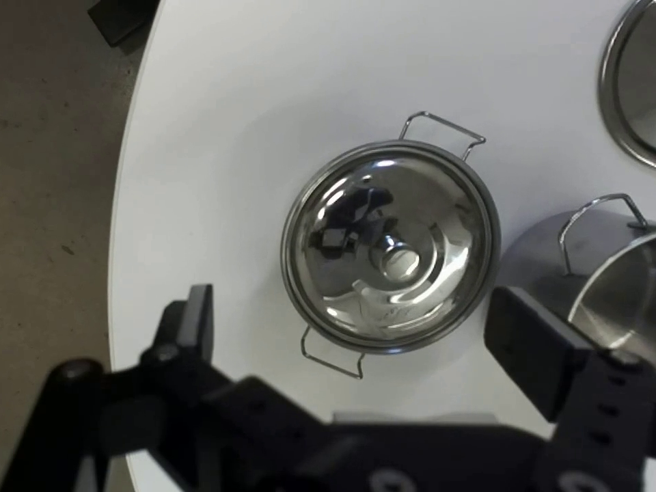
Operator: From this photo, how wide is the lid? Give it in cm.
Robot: 9.5 centimeters.
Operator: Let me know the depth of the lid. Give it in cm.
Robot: 22.9 centimeters.
